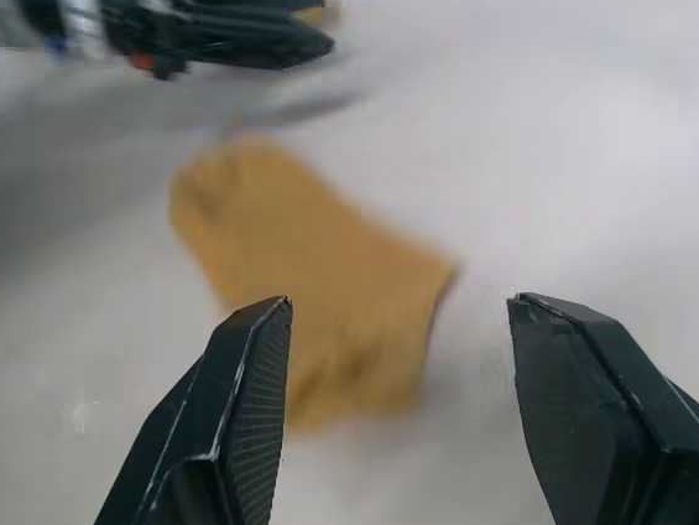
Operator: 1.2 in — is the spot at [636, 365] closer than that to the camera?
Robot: no
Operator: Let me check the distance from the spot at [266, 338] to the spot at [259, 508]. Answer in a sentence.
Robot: The segment joining the spot at [266, 338] and the spot at [259, 508] has a length of 1.0 in.
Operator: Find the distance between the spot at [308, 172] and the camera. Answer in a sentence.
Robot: In camera coordinates, the spot at [308, 172] has a depth of 10.8 in.
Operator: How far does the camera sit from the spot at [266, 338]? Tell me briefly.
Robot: The depth of the spot at [266, 338] is 3.2 in.
